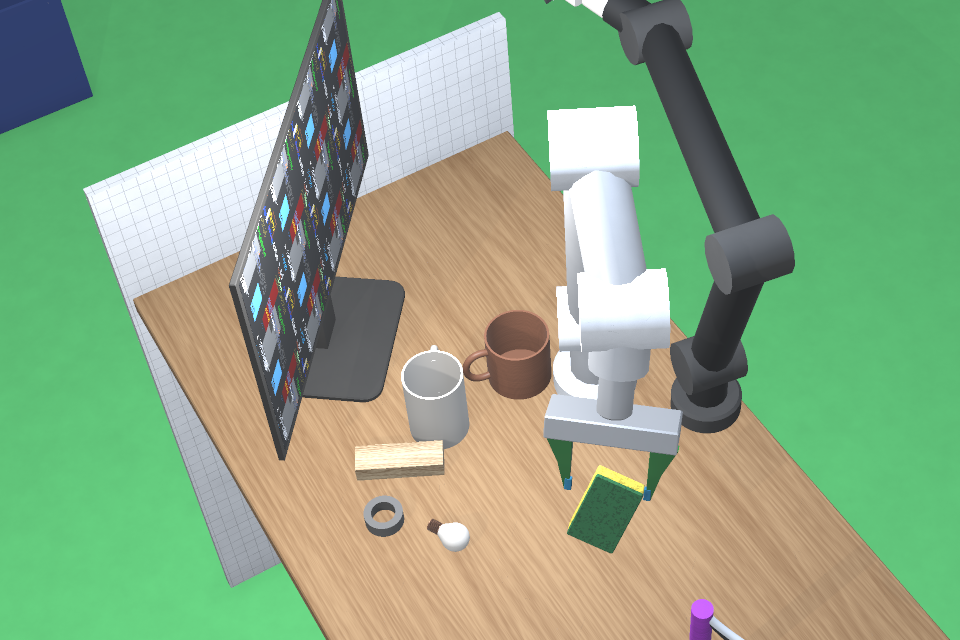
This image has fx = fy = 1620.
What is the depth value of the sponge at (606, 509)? Roughly 1.86 meters
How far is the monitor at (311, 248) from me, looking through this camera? Roughly 2.13 meters
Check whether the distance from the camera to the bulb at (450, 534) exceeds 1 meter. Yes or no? Yes
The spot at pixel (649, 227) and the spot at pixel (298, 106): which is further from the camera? The spot at pixel (649, 227)
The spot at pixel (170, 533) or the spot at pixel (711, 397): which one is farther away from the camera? The spot at pixel (170, 533)
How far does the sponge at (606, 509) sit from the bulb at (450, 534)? Roughly 0.28 meters
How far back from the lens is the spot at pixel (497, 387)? Roughly 2.23 meters
